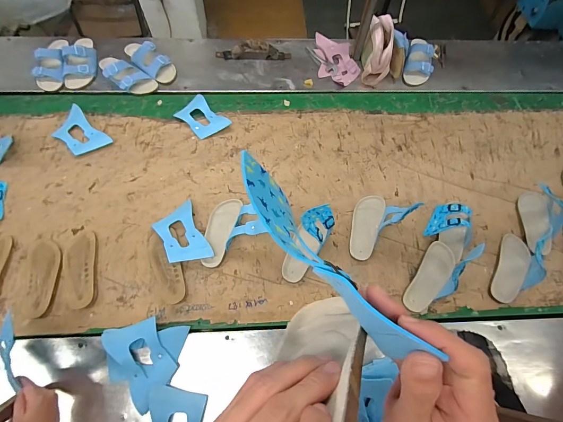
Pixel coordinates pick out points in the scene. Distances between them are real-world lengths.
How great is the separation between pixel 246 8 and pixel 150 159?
1788 millimetres

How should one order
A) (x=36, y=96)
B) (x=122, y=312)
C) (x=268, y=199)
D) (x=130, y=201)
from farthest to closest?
1. (x=36, y=96)
2. (x=130, y=201)
3. (x=122, y=312)
4. (x=268, y=199)

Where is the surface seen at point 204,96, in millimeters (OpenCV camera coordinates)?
(-273, -405, 1079)

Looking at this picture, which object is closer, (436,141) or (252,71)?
(436,141)

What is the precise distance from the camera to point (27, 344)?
2.416 feet

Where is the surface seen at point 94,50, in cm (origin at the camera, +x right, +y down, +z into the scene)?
(-70.0, -60.4, 114.2)

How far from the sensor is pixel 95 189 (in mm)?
917

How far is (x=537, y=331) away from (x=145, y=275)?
104.6cm

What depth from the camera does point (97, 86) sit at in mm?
1077

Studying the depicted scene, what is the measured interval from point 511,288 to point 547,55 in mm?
1139

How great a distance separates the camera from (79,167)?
945 mm

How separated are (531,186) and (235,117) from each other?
989 millimetres

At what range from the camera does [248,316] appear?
78.1 centimetres

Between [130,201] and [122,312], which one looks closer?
[122,312]

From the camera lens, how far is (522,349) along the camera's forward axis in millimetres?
774

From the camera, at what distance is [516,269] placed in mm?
846

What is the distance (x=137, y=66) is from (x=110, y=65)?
87mm

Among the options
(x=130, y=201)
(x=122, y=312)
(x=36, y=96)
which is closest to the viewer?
(x=122, y=312)

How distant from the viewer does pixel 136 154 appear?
97.4 cm

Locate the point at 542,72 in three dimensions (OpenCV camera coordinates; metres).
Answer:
(1.112, -0.591, 1.295)

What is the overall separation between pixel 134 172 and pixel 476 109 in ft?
4.001

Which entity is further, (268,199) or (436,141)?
(436,141)

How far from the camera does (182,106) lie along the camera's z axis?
41.85 inches
